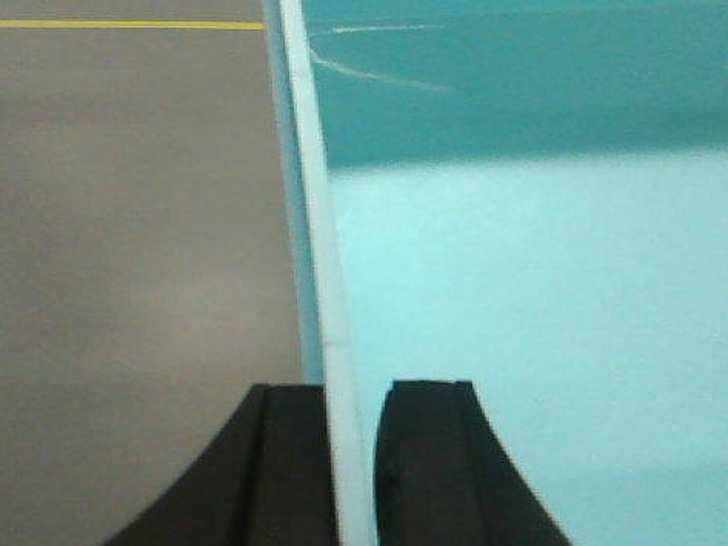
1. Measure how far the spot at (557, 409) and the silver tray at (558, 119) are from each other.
No silver tray in view
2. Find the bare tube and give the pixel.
No bare tube in view
